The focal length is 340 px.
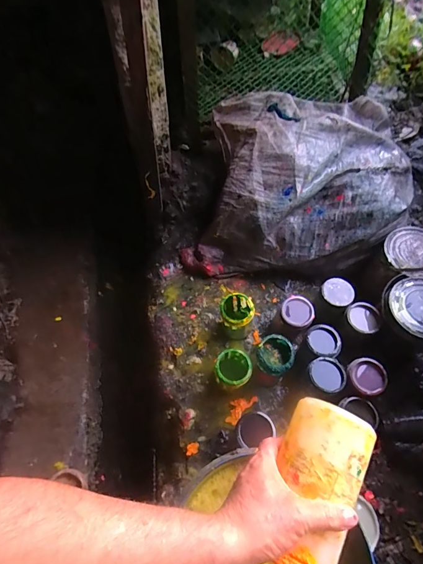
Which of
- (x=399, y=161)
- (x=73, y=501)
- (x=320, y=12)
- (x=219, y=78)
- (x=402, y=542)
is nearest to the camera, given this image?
(x=73, y=501)

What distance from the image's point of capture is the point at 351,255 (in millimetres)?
1078

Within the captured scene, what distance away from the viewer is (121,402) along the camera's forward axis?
4.321ft

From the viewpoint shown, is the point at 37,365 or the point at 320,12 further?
the point at 320,12

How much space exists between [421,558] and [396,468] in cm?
18.3

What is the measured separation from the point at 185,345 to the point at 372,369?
526mm

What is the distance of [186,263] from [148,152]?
0.378m

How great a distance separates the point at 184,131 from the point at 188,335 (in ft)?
2.709

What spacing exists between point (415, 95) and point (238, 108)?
3.377 ft

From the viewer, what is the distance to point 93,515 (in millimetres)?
295

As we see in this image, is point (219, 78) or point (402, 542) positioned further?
point (219, 78)

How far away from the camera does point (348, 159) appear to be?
110.7cm

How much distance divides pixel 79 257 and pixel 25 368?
505mm

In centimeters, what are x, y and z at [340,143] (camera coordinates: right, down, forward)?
(41.9, -44.8, 111.9)

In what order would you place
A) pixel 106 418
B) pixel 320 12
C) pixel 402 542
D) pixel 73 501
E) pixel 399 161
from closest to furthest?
1. pixel 73 501
2. pixel 402 542
3. pixel 399 161
4. pixel 106 418
5. pixel 320 12

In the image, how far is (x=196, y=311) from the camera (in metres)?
1.127

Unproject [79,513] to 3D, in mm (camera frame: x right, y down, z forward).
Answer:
(-112, 196, 291)

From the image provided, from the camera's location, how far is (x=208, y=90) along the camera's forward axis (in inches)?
54.82

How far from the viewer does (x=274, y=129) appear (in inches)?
44.57

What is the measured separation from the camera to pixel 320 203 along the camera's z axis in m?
1.065

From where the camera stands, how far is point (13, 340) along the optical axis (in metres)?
1.344

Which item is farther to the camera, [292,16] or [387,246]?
[292,16]

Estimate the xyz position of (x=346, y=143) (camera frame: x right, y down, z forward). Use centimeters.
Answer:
(43.8, -45.1, 112.2)
